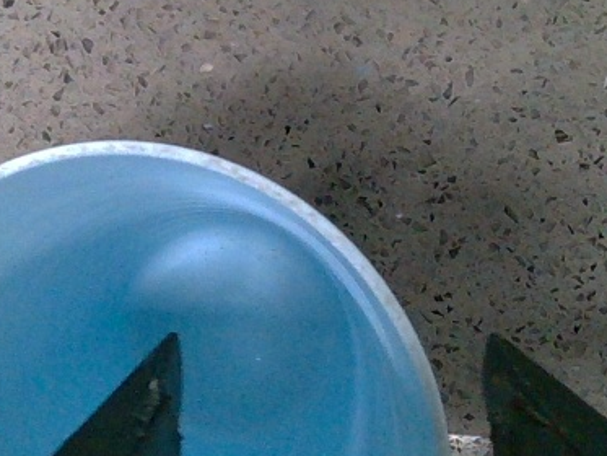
- farther of the spot at pixel <173, 414> and the spot at pixel <353, 44>: The spot at pixel <353, 44>
- distance the spot at pixel <484, 311> to the spot at pixel <140, 313>: 0.076 m
- the spot at pixel <370, 147> depth estimate: 0.148 m
- estimated depth of the spot at pixel <419, 207>: 0.147 m
- the spot at pixel <401, 287> depth from viewpoint: 0.147 m
